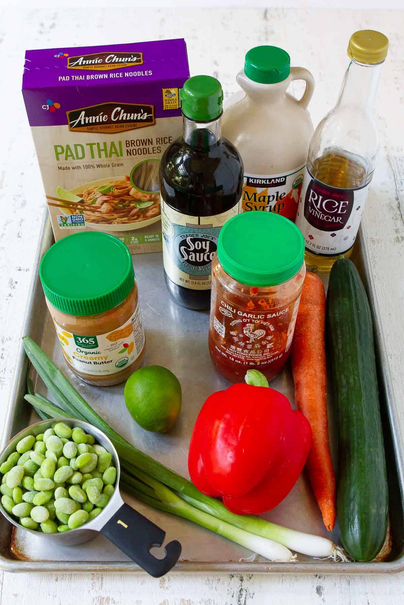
Q: How far is the carrot from me, looking through this camera? Use inches.
A: 28
Q: Please give distance of the annie chun's noodle box at [106, 133] from the soy sauce bottle at [198, 193]. Use inches.
A: 4
Q: is the green onion at [158, 469] further away than 13in from cam
Write 1 for yes and 0 for no.
A: 1
Q: Where along the depth axis is the cucumber, counting from the camera? Use inches.
A: 27
Q: Checking: how far is the green onion at [158, 469] from the cucumber at [355, 415]? Use inches.
A: 6
